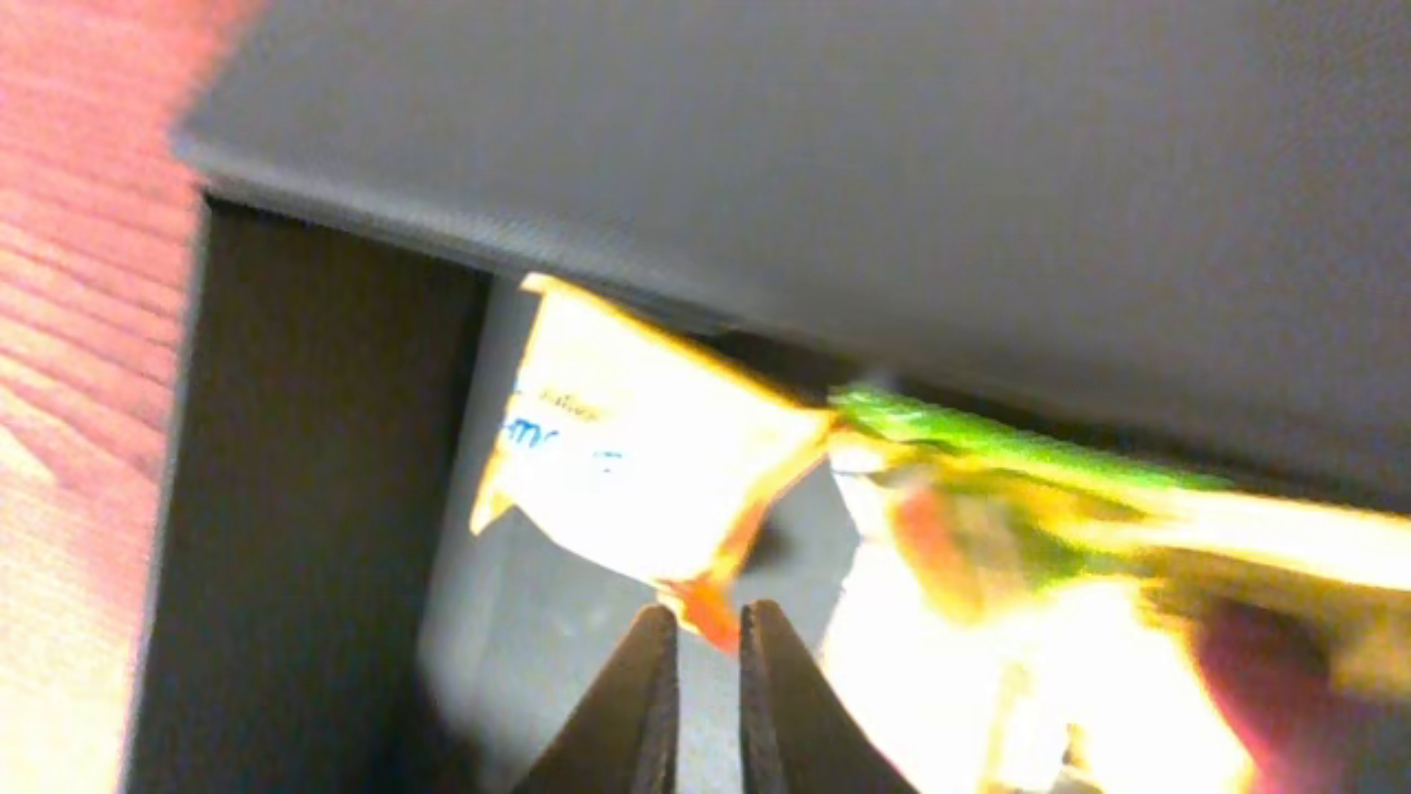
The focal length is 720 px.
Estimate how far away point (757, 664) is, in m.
0.07
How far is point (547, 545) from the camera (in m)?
0.18
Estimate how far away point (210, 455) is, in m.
0.13
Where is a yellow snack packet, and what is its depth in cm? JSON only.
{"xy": [649, 455], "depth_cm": 13.6}
